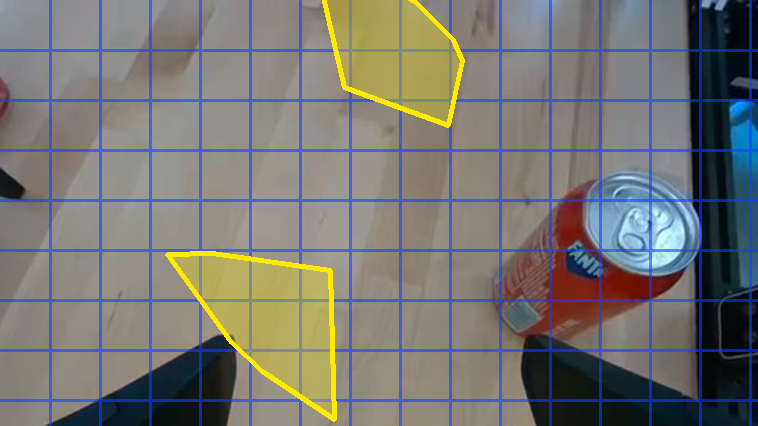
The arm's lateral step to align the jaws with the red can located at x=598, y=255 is 0.112 metres right.
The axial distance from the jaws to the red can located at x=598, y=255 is 0.111 metres.
